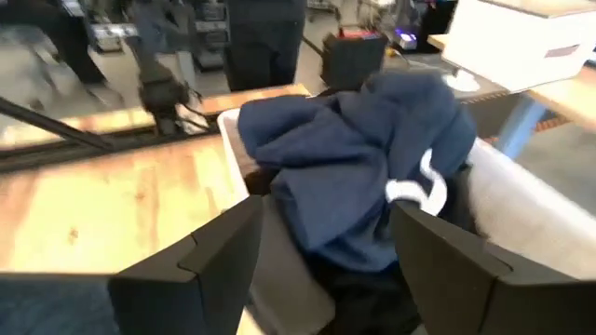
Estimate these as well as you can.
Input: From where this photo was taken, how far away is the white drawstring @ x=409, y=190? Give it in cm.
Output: 25.5
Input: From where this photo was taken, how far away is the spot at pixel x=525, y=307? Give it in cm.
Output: 5.0
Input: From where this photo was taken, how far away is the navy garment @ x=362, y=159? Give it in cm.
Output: 26.8
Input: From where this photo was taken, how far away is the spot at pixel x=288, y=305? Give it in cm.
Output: 24.6
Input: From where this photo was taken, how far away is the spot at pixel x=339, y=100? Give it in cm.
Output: 29.1
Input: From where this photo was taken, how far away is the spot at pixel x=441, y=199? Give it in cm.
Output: 25.3
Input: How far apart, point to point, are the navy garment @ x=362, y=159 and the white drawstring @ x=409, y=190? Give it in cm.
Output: 4.7
